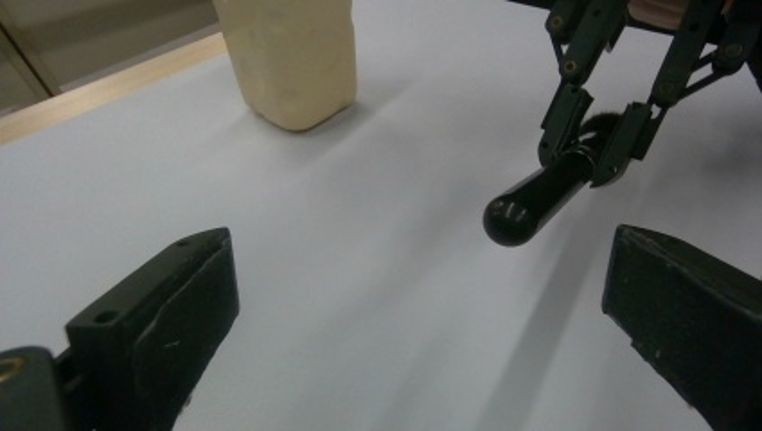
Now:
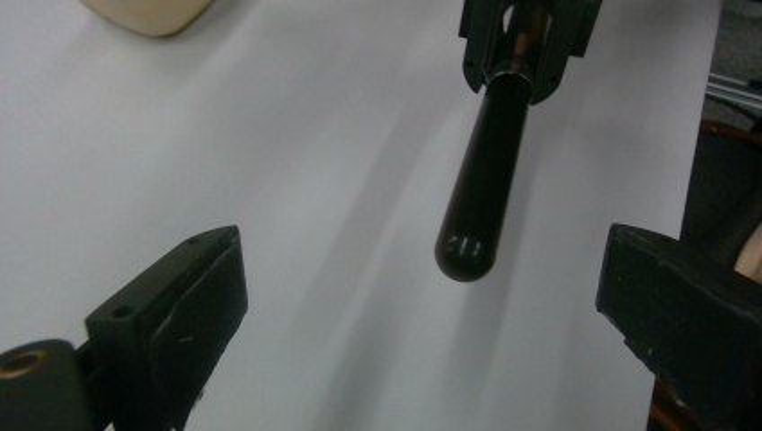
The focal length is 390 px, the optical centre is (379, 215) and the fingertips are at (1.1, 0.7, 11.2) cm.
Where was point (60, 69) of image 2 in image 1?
[215, 144]
